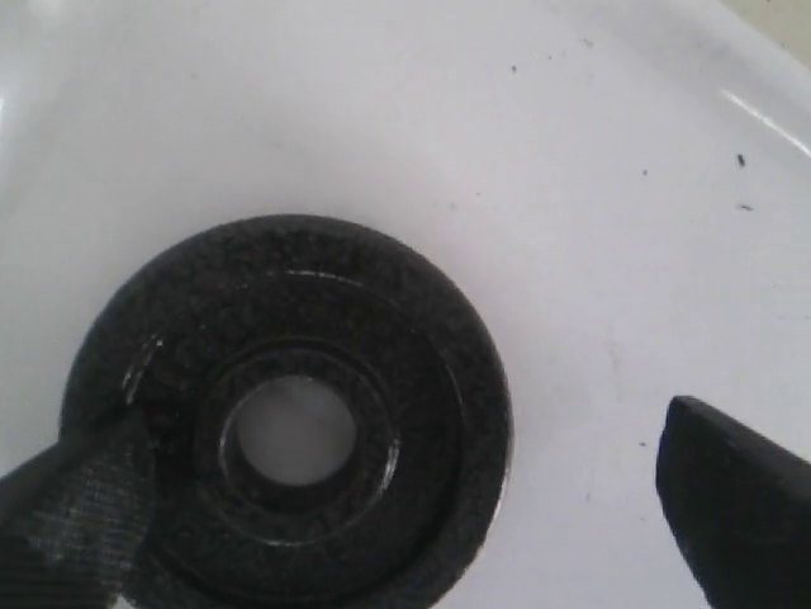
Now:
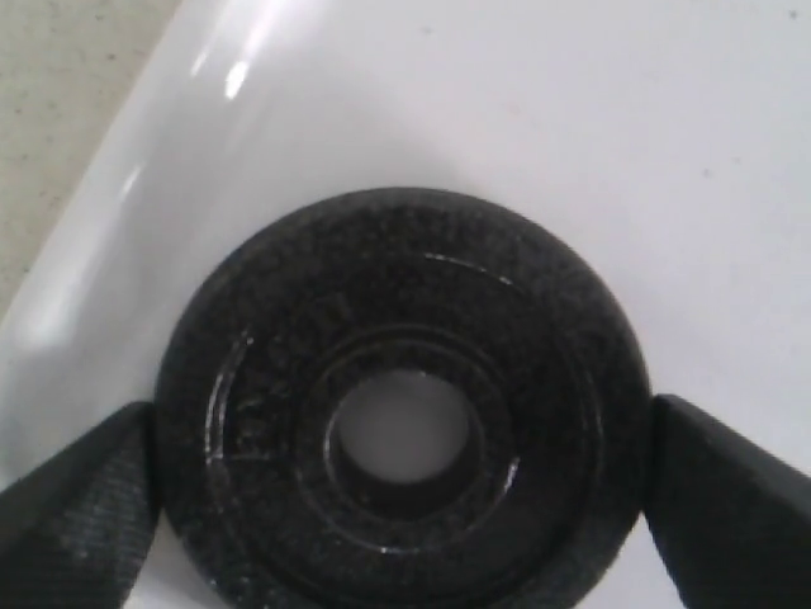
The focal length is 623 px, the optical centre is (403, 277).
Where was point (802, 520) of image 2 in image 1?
on the gripper
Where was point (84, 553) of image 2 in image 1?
on the gripper
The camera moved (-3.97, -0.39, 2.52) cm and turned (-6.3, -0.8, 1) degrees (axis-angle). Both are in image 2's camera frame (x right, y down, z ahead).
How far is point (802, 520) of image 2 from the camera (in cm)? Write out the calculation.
In image 1: it moves with the camera, so can't triangulate
Depth by eye ≈ 7.5 cm
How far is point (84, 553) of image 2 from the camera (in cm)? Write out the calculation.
In image 1: it moves with the camera, so can't triangulate
Depth by eye ≈ 9.1 cm
